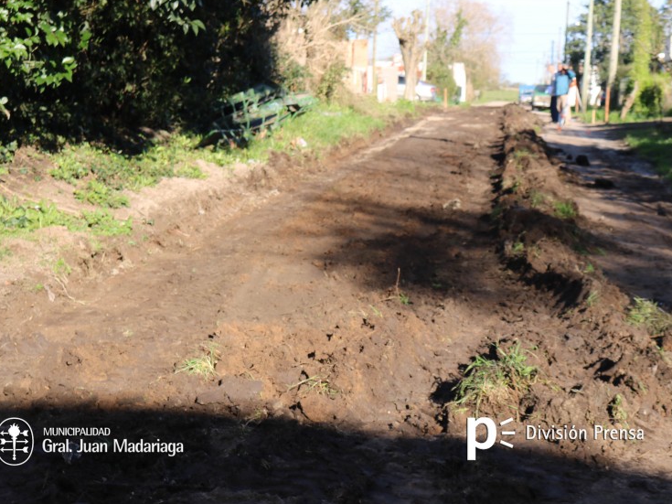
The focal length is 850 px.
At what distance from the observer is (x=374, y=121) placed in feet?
83.9

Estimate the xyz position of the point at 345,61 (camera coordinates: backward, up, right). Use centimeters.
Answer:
(-2872, 640, 31)

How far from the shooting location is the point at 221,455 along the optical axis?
4742mm

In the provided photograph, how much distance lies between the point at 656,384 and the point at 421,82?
57670mm

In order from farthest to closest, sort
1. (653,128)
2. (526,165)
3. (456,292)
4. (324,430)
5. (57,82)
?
(653,128)
(526,165)
(57,82)
(456,292)
(324,430)

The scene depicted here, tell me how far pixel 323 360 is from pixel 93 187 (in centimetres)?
575

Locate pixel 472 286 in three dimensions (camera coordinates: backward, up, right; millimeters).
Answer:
(-8422, -343, 1344)

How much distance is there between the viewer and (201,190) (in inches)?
486

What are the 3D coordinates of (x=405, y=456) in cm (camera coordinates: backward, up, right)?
(-500, -120, 41)

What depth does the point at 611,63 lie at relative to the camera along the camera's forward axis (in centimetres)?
3960

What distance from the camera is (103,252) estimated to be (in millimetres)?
8975

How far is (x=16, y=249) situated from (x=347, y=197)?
601cm

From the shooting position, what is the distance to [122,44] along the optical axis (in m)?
12.0

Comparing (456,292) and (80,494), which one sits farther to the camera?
(456,292)

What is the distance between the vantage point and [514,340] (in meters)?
6.74

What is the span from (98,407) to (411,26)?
1671 inches

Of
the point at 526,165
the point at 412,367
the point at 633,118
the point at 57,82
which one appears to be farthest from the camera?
the point at 633,118

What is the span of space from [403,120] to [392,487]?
2596 centimetres

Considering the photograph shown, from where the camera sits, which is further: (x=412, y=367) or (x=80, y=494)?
(x=412, y=367)

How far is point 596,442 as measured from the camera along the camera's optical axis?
5181 millimetres

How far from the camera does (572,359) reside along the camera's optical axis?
6.44 m

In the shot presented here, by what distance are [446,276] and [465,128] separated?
19.1 metres

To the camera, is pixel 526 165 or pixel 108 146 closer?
pixel 108 146
